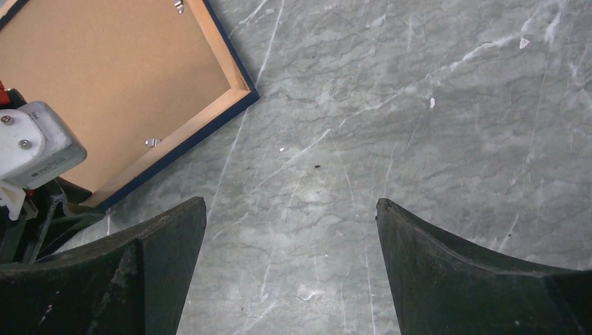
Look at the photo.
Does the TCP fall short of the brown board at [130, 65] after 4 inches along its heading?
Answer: Yes
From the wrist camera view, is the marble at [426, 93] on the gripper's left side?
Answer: No
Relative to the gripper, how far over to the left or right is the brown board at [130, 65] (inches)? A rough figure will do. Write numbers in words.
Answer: Left by seven inches
